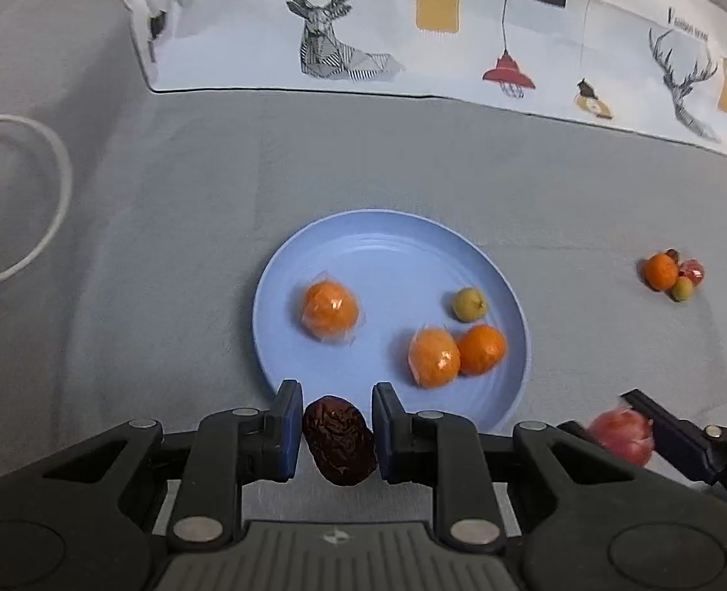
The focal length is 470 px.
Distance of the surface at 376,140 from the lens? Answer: 450 mm.
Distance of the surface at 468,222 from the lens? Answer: 415 mm.
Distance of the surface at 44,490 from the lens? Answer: 60 mm.
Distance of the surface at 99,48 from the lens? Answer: 298 mm.
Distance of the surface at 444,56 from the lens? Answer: 539 mm.
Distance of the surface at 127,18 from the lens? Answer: 343 mm.
